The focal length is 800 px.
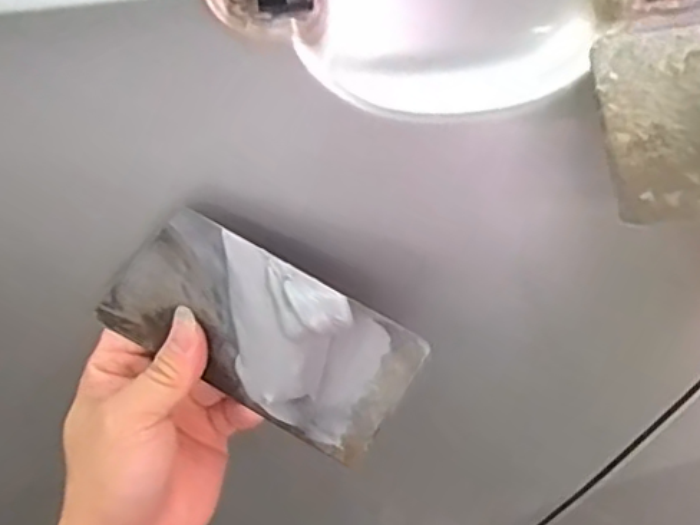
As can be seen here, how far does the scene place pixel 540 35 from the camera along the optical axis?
28.6 cm

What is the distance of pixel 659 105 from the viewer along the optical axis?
0.261 meters

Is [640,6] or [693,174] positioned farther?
[640,6]

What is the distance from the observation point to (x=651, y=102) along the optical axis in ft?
0.859

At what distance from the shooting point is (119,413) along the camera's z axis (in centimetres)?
31.9

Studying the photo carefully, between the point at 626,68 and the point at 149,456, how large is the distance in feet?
0.744

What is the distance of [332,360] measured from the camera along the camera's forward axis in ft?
1.052

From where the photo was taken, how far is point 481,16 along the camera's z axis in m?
0.285

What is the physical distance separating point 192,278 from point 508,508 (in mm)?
196

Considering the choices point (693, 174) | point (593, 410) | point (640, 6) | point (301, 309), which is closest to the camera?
point (693, 174)

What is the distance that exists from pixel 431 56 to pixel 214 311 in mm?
133

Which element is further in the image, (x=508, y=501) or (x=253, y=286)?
(x=508, y=501)

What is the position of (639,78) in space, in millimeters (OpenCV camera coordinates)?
(93, -59, 267)

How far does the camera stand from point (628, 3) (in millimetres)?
272

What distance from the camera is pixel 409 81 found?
0.295m

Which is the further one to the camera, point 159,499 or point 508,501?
point 508,501

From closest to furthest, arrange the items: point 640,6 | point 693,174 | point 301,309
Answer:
1. point 693,174
2. point 640,6
3. point 301,309

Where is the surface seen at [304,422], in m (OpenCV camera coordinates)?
(-0.020, 0.069, 0.339)

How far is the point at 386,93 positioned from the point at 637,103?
0.086 metres

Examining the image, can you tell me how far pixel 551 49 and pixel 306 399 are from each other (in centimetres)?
16.4

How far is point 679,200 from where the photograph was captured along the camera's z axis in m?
0.244

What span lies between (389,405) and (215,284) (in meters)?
0.086

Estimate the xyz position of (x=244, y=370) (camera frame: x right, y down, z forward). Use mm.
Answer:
(-44, 45, 330)
